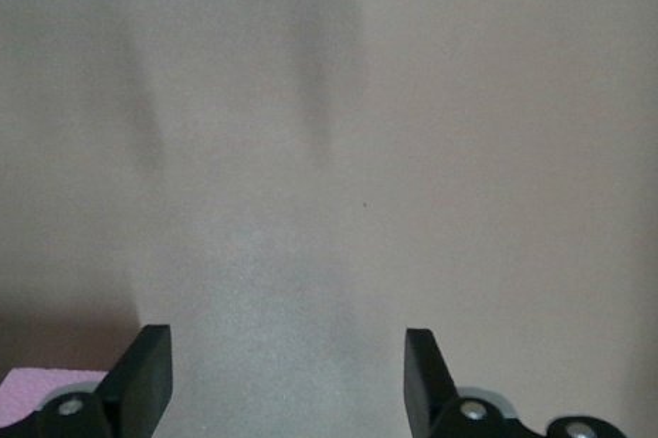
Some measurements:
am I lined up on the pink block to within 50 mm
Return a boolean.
False
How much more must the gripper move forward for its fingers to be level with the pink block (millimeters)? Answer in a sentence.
Moving straight along its axis, the tool tip reaches the level of the pink block after 56 mm.
